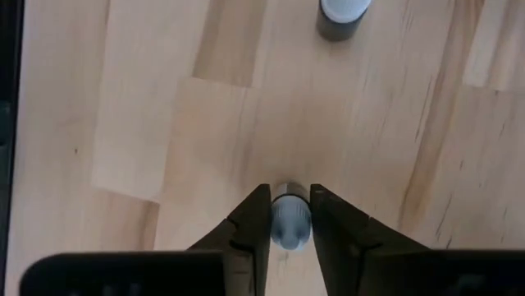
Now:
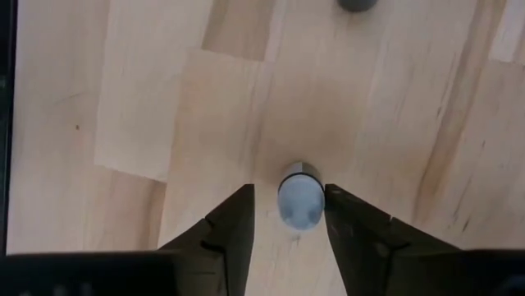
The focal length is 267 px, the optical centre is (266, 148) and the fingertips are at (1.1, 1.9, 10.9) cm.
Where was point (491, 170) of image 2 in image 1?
[471, 188]
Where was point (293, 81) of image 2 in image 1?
[279, 105]
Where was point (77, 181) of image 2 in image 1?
[75, 202]
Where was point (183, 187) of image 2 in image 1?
[176, 207]
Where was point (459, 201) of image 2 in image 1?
[442, 217]
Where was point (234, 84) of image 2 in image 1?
[223, 108]
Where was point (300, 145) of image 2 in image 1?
[288, 162]
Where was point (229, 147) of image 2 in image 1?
[219, 167]
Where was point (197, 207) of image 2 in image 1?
[189, 227]
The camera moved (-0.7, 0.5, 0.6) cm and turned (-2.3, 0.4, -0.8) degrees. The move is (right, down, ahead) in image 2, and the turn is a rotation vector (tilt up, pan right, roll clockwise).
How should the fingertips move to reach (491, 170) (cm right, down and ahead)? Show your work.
Match in image 1: (471, 188)
Lens distortion: small
With the camera's turn undone = (471, 188) rotated by (2.3, -0.4, 0.8) degrees = (466, 180)
Parallax in x = 466 - 491 = -25 px
Pixels from centre = 466 - 266 = 200 px
Depth = (focal length * move right - pixels from centre * move ahead) / parallax = (267 * (-0.7) - 200 * 0.6) / (-25) = (-186.9 - 120) / (-25) = -306.9 / (-25) = 12.3 cm
Right of the camera = (x - centre x) * depth / focal length = (491 - 266) * 12.3 / 267 = 10.4 cm
Down from the camera = (y - centre y) * depth / focal length = (170 - 148) * 12.3 / 267 = 1.0 cm
Offset = (right, down, depth) - fingertips = (10.4, 1.0, 12.3) - (1.1, 1.9, 10.9) = (9.3, -0.9, 1.4) cm
If I closed now, would that point be between the fingertips? no
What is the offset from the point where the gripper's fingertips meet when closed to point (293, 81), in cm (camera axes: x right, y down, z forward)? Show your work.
Match in image 1: (279, 105)
Lens distortion: small
With the camera's turn undone = (279, 105) rotated by (2.3, -0.4, 0.8) degrees = (278, 94)
Parallax in x = 278 - 293 = -15 px
Pixels from centre = 278 - 266 = 12 px
Depth = (focal length * move right - pixels from centre * move ahead) / parallax = (267 * (-0.7) - 12 * 0.6) / (-15) = (-186.9 - 7.2) / (-15) = -194.1 / (-15) = 12.9 cm
Right of the camera = (x - centre x) * depth / focal length = (293 - 266) * 12.9 / 267 = 1.3 cm
Down from the camera = (y - centre y) * depth / focal length = (81 - 148) * 12.9 / 267 = -3.2 cm
Offset = (right, down, depth) - fingertips = (1.3, -3.2, 12.9) - (1.1, 1.9, 10.9) = (0.2, -5.1, 2.0) cm
If I closed now, would that point be between the fingertips? no
